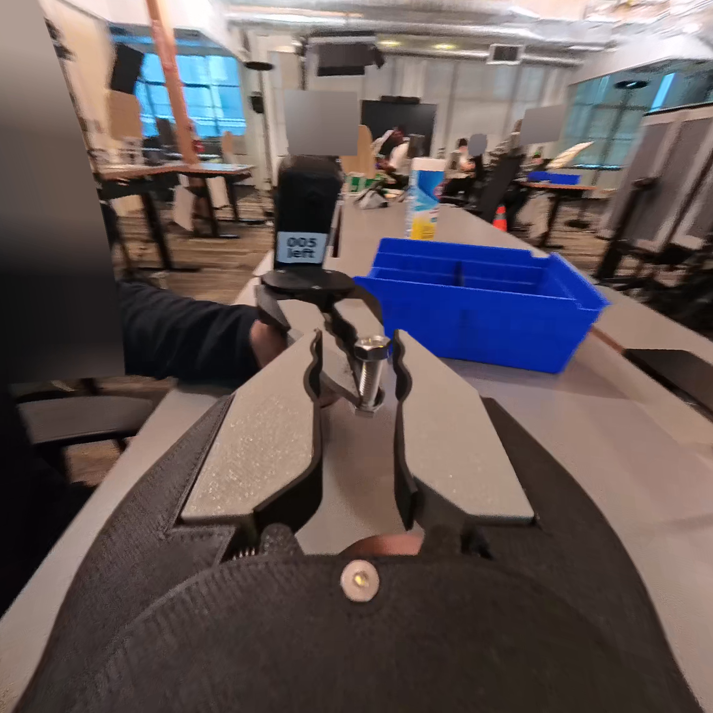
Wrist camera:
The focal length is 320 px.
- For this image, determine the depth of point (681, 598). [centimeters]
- Around 19.5 centimeters.
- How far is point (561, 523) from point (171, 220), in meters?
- Around 5.397 meters.
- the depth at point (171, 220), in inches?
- Around 173.5 inches.
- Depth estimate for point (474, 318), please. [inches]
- Around 14.8 inches.
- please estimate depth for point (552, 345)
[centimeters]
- Around 37.4 centimeters.
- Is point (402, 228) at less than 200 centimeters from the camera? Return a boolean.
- True
